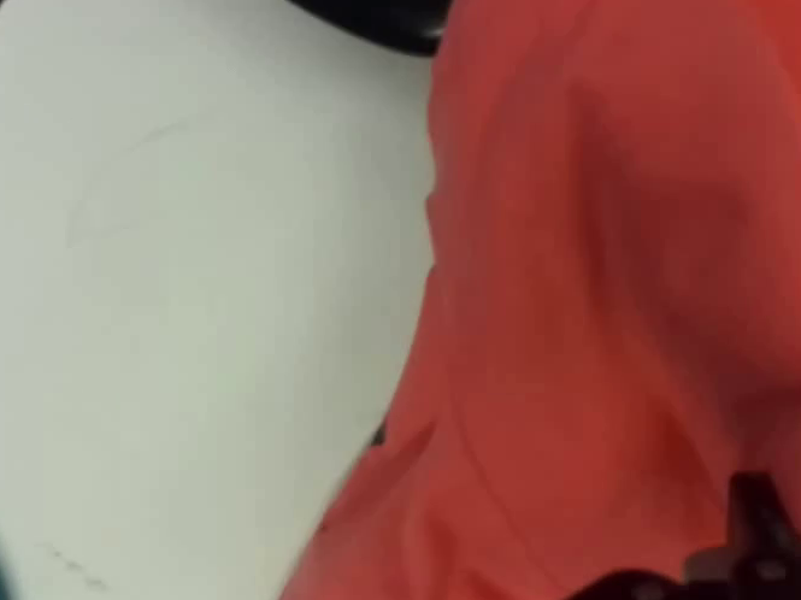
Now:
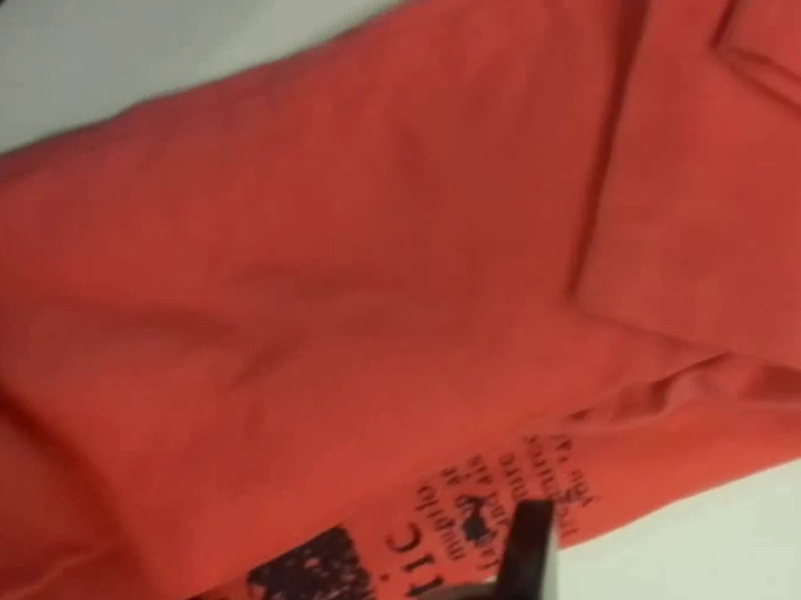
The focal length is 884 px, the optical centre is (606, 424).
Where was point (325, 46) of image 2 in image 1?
out of view
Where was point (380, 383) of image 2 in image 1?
out of view
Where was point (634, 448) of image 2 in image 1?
out of view
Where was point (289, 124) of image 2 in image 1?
out of view
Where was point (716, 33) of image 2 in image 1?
out of view
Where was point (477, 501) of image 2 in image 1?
out of view
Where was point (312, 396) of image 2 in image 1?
out of view
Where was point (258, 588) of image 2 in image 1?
out of view
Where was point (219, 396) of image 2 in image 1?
out of view
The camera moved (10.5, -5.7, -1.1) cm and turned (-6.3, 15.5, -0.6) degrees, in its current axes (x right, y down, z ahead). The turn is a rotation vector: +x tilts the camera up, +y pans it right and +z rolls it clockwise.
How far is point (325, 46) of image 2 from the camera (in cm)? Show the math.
Match in image 1: out of view, so can't triangulate
Depth ≈ 21.3 cm
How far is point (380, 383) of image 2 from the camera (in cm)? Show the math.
Match in image 1: out of view, so can't triangulate
Depth ≈ 23.2 cm
